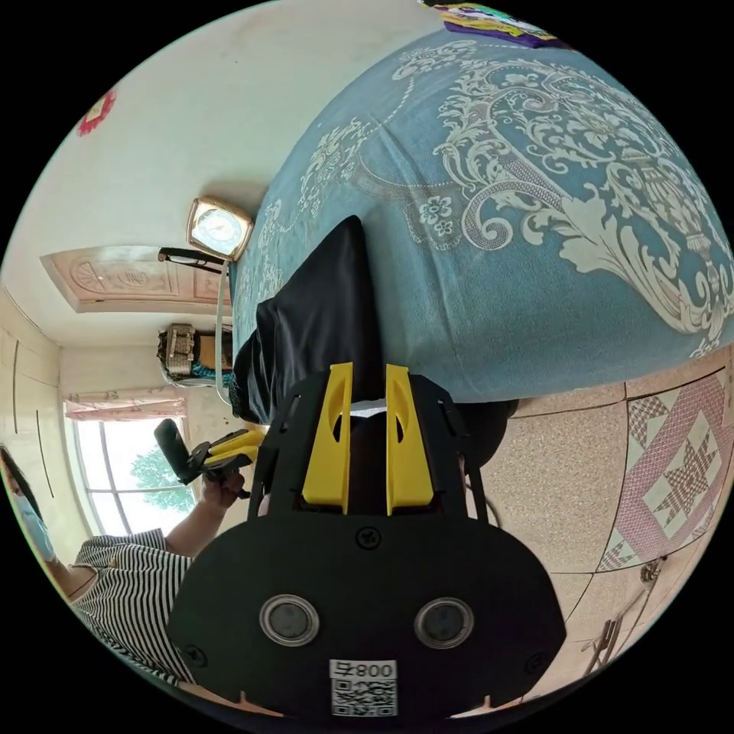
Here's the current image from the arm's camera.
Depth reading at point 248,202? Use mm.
~732mm
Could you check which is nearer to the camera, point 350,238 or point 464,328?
Point 464,328
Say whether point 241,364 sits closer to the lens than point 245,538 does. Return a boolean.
False
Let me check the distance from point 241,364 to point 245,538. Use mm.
~699mm
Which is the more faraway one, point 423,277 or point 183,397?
Point 183,397
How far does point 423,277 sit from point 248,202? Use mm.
~1109mm
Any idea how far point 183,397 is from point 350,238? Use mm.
~3177mm
